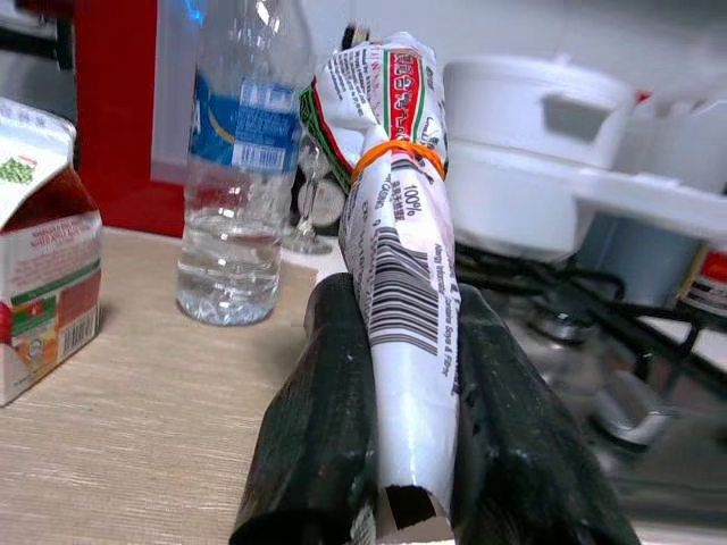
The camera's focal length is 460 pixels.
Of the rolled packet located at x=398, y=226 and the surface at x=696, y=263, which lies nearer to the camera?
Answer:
It looks like the rolled packet located at x=398, y=226 is nearer.
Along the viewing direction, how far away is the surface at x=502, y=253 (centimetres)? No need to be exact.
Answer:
About 42 cm from the camera.
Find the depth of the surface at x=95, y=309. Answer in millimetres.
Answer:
Somewhere near 219 mm.
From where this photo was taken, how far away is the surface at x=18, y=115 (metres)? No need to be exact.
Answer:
Roughly 0.16 m from the viewpoint.
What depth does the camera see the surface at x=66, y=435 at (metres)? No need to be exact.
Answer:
About 0.16 m from the camera.
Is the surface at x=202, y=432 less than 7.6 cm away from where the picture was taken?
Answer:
No
